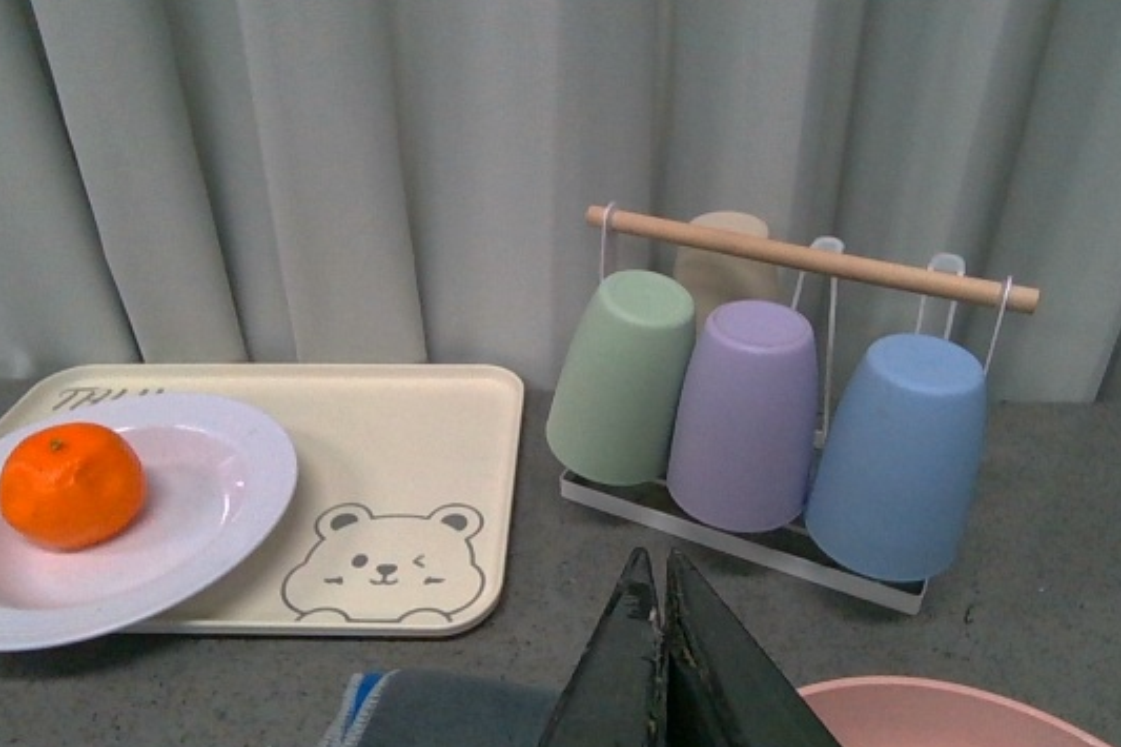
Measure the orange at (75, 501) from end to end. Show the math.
Physical size ≈ 7.5 cm
Edge pixels: (50, 427), (90, 546)
Apparent size = sqrt((90 - 50)^2 + (546 - 427)^2) = 126 px
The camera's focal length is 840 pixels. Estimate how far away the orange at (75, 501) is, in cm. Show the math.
Depth = focal length * physical size / apparent size = 840 * 7.5 / 126 = 50.0 cm
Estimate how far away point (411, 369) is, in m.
0.670
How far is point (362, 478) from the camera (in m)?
0.568
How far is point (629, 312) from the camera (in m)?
0.433
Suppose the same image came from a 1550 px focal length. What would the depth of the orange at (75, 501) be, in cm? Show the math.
Depth = focal length * physical size / apparent size = 1550 * 7.5 / 126 = 92.3 cm
